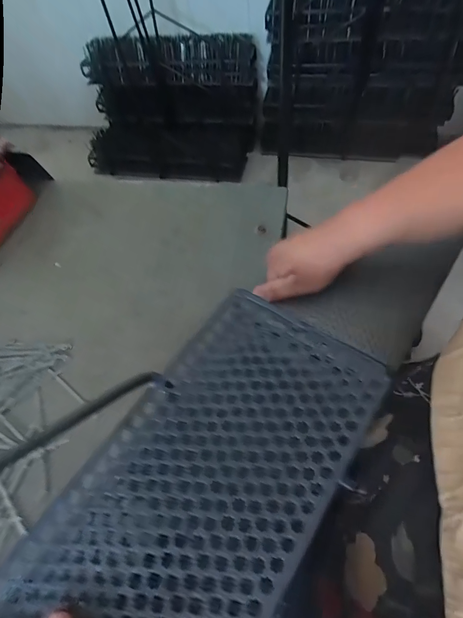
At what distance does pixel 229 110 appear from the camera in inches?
48.61

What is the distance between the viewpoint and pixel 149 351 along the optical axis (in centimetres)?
38.4

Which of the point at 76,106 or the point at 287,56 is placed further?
the point at 76,106

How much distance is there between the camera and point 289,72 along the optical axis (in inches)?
43.05

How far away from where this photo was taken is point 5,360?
1.317 feet

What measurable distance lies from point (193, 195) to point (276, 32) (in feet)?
2.663

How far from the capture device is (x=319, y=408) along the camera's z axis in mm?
259

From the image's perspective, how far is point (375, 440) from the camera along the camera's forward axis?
27.0 centimetres

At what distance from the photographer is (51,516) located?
0.765 feet

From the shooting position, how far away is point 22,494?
0.323 metres

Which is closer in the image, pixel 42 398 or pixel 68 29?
pixel 42 398

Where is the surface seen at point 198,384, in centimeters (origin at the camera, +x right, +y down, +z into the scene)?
(-2.5, 5.7, 27.6)

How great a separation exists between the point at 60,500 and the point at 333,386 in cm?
20.0

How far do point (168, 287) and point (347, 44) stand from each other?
3.289ft

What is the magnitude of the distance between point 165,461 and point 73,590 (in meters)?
0.083

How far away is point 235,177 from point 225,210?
0.890 meters

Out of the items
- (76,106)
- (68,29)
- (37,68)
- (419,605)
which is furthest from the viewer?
(76,106)

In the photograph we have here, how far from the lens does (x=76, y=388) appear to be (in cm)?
37.5

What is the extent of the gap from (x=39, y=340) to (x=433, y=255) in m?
0.454

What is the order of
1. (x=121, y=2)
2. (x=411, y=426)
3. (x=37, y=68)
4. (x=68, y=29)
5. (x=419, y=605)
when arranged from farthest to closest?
(x=37, y=68)
(x=68, y=29)
(x=121, y=2)
(x=411, y=426)
(x=419, y=605)

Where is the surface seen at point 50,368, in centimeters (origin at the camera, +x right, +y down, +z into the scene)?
(-19.4, 6.4, 39.1)

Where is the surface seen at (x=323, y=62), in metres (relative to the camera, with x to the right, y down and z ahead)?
(0.273, -0.729, 1.076)

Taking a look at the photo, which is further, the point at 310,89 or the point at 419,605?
the point at 310,89
